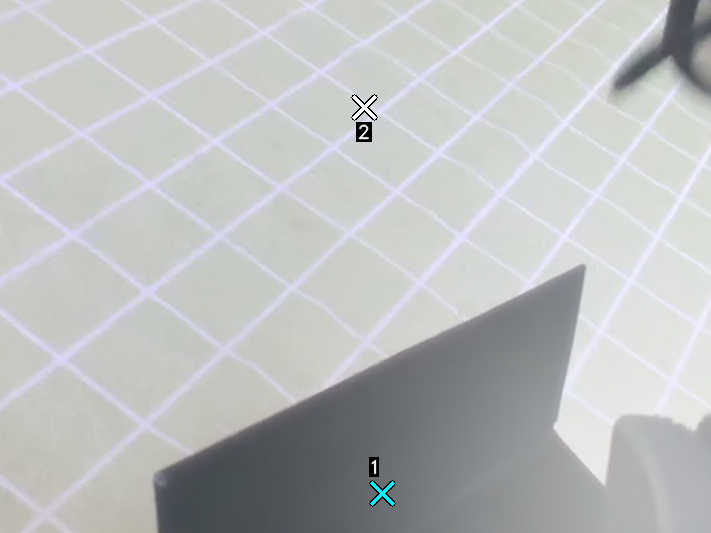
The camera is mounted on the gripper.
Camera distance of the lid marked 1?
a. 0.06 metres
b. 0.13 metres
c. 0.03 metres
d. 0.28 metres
d

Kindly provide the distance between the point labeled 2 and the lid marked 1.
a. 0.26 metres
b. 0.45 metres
a

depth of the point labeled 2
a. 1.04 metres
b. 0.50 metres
b

